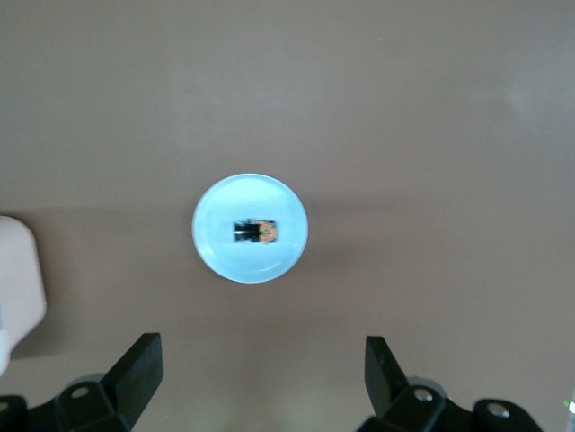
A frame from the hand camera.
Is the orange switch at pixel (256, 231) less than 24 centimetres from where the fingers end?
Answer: No
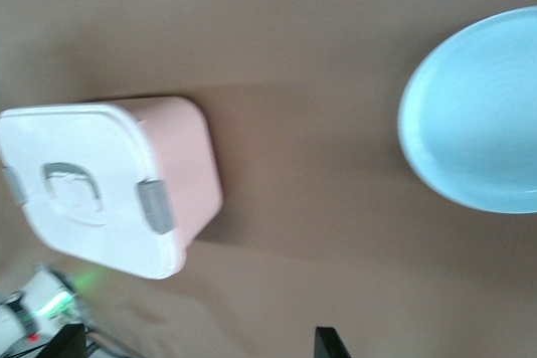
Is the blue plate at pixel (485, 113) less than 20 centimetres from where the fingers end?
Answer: No
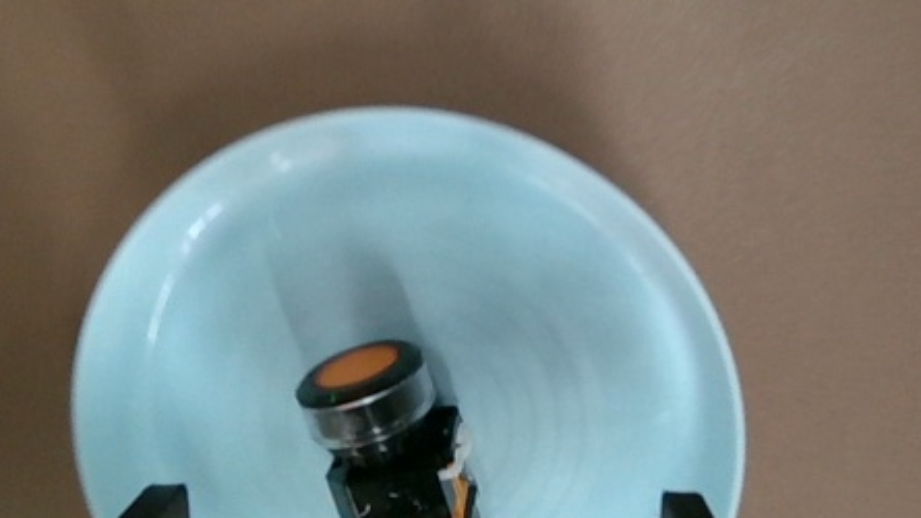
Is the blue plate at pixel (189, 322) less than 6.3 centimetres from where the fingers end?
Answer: No
